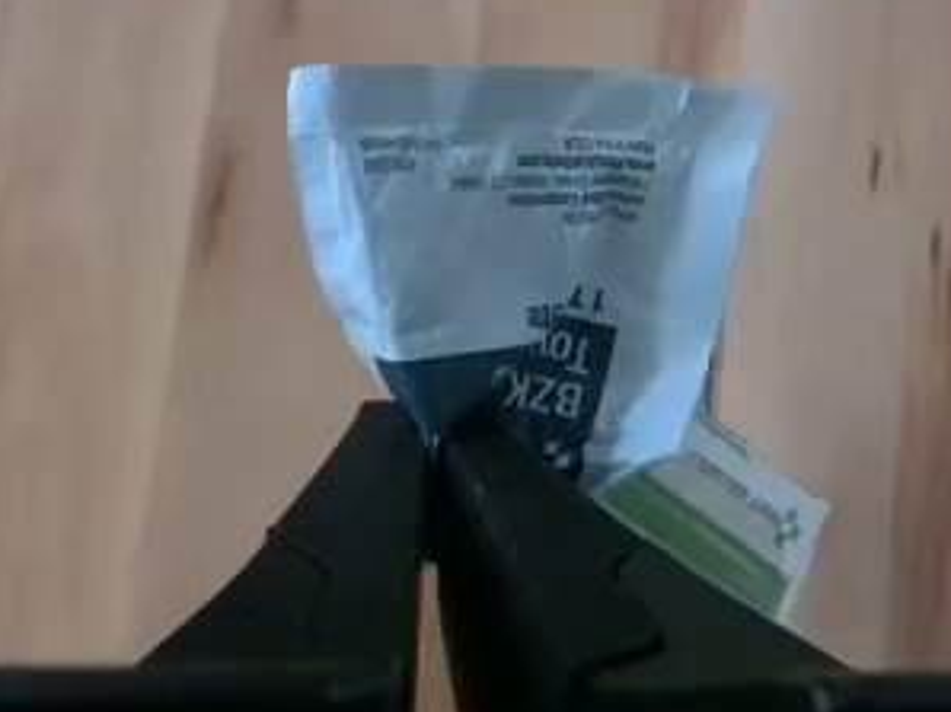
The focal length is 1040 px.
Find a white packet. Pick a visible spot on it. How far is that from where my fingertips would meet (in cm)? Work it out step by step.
Where the fingertips would meet: at (440, 470), depth: about 11.0 cm
White packet: at (524, 196), depth: about 9.9 cm
Forward = object depth - fingertip depth = 9.9 - 11.0 = -1.1 cm
Right of the fingertips: about 0.7 cm
Down from the fingertips: about -2.8 cm
Distance = sqrt(forward^2 + right^2 + down^2) = sqrt((-1.1)^2 + 0.7^2 + (-2.8)^2) = 3.1 cm
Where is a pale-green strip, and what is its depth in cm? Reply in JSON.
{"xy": [726, 553], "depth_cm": 15.6}
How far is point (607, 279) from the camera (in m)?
0.10
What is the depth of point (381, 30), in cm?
17.5
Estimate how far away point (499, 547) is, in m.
0.08
